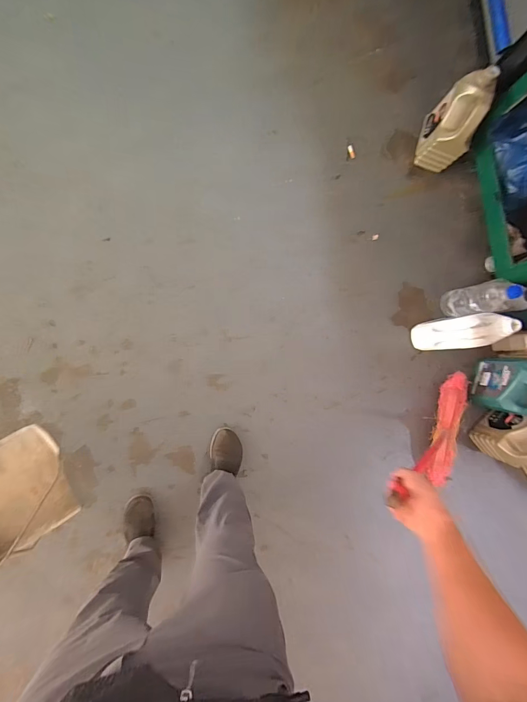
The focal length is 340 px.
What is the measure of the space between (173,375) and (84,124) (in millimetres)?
832

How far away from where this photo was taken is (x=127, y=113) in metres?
1.053

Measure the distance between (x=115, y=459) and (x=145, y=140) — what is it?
1.047 meters

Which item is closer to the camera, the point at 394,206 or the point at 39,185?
the point at 39,185

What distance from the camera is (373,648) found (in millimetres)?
1226

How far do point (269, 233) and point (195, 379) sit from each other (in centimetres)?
58.6

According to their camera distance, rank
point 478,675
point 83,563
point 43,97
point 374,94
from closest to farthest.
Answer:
point 478,675 → point 43,97 → point 83,563 → point 374,94

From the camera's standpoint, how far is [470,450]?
1384mm

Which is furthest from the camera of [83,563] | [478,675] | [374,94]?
[374,94]

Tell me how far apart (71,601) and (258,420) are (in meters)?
0.855

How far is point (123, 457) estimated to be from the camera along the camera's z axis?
3.768 feet

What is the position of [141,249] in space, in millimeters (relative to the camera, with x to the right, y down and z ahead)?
(-412, -344, 1152)

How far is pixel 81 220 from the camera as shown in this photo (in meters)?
1.110

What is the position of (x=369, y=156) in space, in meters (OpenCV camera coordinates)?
(0.398, -0.734, 1.284)

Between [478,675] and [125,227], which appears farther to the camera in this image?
[125,227]

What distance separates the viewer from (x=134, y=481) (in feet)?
3.775

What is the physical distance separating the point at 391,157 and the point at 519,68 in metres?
0.408

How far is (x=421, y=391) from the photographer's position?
1.310 m

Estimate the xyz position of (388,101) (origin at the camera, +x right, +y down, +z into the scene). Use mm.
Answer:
(490, -982, 1342)

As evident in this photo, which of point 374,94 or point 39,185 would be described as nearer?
point 39,185

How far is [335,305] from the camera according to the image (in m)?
1.273

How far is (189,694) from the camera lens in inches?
13.60

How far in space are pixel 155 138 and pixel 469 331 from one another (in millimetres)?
1152
